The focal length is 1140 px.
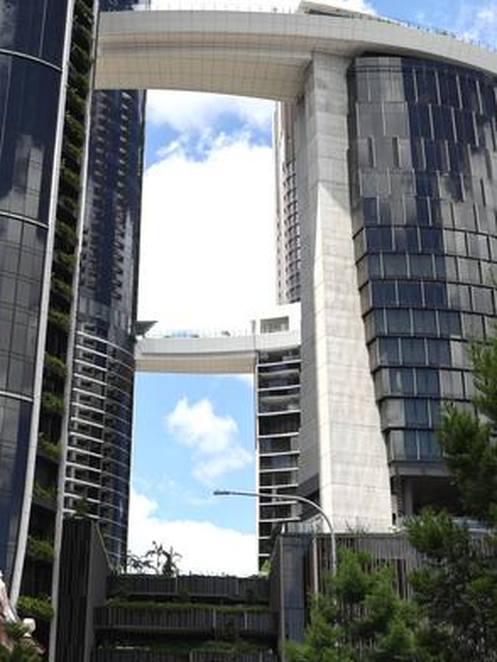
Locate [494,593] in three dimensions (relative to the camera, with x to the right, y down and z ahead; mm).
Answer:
(4266, 4542, 21052)

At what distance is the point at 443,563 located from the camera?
77.2 ft

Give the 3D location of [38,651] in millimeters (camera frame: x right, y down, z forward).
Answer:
(-9664, 14509, 53334)

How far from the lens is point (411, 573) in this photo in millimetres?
23768

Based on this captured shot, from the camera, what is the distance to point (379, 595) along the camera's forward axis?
43.1m

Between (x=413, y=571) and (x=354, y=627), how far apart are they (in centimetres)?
2063

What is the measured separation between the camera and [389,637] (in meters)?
41.9

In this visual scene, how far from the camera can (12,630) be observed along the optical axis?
54031 mm

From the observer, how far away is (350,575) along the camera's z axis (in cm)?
4400

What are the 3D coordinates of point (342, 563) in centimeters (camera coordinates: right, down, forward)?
(360, 900, 4649)

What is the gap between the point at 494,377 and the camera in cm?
2281

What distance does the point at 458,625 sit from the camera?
22.7 metres

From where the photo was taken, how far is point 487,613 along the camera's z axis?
21889 millimetres
